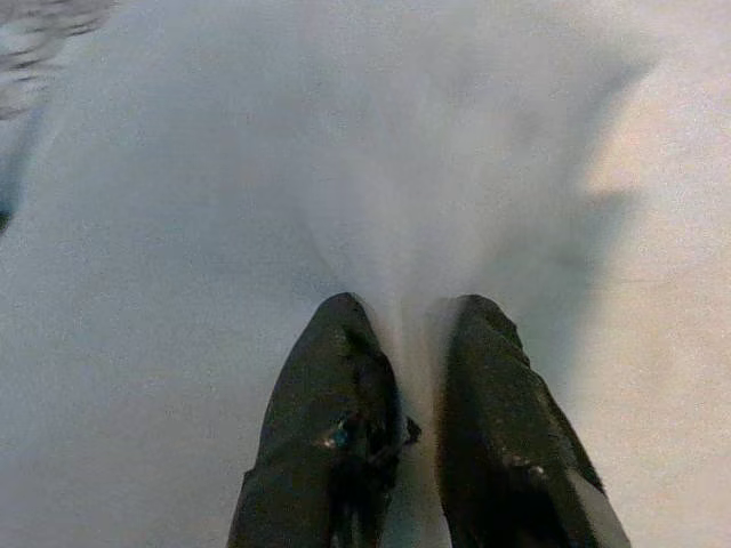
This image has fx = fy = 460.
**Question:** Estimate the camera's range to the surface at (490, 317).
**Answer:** around 3.2 in

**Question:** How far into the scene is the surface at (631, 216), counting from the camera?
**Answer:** around 4.7 in

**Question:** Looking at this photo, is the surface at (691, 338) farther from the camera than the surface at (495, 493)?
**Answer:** yes

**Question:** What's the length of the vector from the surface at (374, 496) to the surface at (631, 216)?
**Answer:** around 3.8 in

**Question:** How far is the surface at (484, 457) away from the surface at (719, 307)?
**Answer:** around 3.2 in

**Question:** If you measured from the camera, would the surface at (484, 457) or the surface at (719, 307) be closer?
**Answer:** the surface at (484, 457)

